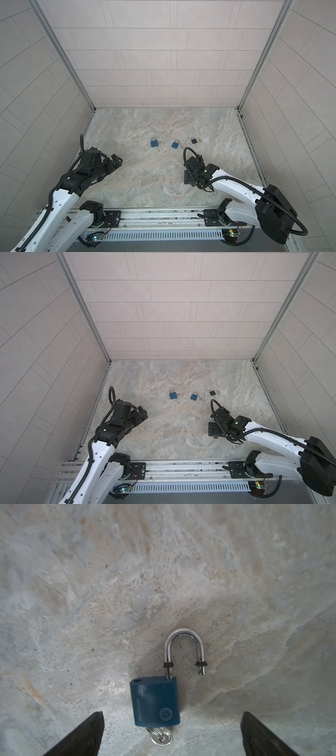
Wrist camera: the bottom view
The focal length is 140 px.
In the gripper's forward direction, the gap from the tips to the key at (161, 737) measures 15 millimetres.
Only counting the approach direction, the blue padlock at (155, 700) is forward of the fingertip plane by 16 millimetres.
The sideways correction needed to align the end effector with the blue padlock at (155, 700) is 9 millimetres to the left.
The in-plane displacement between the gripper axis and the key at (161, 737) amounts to 5 millimetres to the left and 42 millimetres down.
